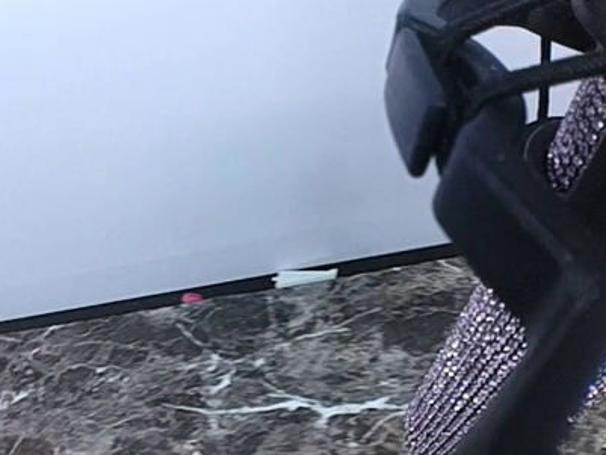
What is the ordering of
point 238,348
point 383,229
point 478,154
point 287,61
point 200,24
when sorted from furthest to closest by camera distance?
point 383,229
point 238,348
point 287,61
point 200,24
point 478,154

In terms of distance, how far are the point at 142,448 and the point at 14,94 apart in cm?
31.6

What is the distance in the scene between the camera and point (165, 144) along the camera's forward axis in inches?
17.01

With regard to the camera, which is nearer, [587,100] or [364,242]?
[587,100]

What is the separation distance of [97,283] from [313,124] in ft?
0.947

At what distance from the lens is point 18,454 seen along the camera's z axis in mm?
404

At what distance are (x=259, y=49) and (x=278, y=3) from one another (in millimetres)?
40

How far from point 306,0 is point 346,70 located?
68mm

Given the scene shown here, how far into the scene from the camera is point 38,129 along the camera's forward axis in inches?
15.90

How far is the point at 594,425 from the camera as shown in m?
0.356

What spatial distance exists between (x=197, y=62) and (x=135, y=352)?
27.6 centimetres

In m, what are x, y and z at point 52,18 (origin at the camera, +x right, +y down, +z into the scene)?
(-0.192, -0.161, 0.345)

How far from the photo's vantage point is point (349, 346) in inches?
17.79

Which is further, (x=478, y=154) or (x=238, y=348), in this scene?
(x=238, y=348)

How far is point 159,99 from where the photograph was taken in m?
0.404

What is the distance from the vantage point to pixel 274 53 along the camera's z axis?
0.391 m

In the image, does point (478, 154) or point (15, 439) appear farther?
point (15, 439)

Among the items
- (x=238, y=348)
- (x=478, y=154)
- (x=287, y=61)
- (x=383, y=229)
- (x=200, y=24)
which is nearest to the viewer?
(x=478, y=154)

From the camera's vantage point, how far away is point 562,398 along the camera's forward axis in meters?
0.048

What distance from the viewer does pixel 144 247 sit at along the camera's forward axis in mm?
504

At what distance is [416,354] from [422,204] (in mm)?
153

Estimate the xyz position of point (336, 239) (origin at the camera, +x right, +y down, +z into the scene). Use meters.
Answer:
(0.034, 0.012, 0.526)

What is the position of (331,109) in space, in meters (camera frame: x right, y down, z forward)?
(0.024, -0.099, 0.429)
